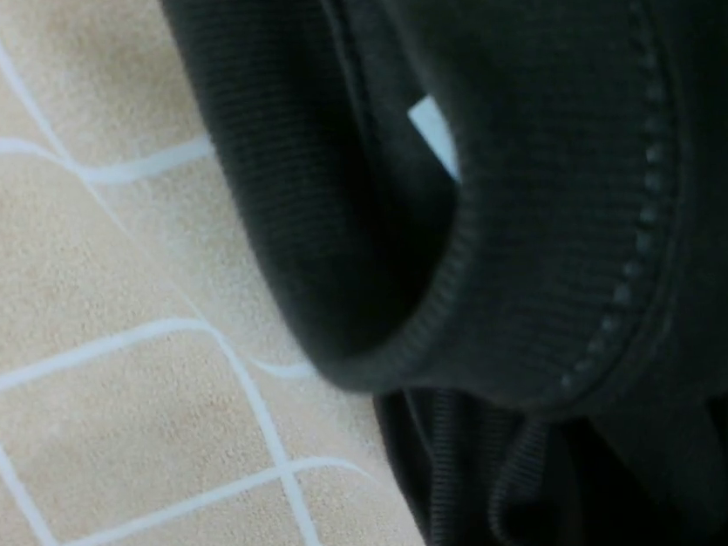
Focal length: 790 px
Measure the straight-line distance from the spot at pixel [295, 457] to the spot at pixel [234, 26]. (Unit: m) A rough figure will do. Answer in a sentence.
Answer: The 3D distance between the spot at pixel [295, 457] and the spot at pixel [234, 26] comes to 0.09 meters.
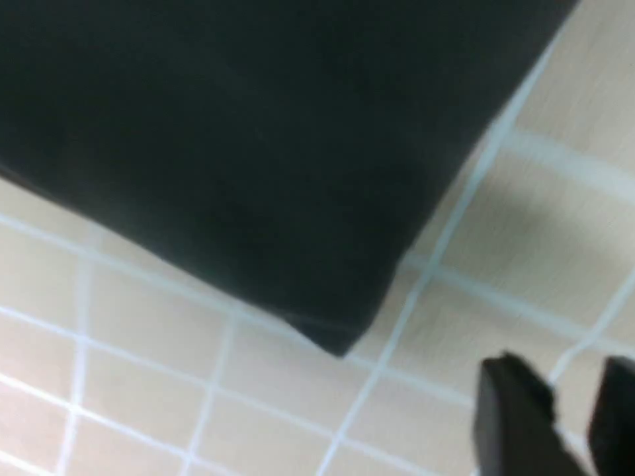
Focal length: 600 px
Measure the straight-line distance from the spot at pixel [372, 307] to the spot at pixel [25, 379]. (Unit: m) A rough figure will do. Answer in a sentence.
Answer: The 3D distance between the spot at pixel [372, 307] and the spot at pixel [25, 379] comes to 0.14 meters.
